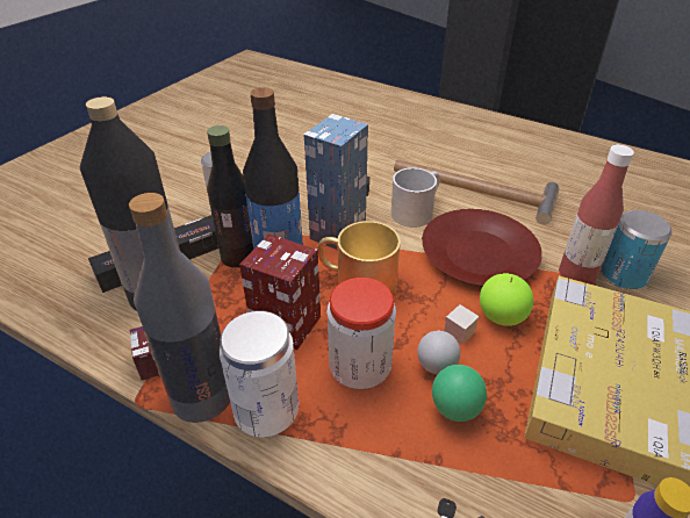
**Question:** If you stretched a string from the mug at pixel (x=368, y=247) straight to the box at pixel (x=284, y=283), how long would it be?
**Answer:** It comes to 21.3 centimetres.

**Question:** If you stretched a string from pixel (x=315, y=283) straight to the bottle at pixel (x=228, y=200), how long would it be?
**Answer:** It comes to 18.4 centimetres.

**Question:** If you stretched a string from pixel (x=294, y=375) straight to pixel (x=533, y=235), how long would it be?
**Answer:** It comes to 50.1 centimetres.

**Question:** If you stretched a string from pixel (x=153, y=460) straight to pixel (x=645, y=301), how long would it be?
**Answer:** It comes to 142.8 centimetres.

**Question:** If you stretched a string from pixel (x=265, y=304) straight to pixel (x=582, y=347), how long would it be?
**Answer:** It comes to 41.8 centimetres.

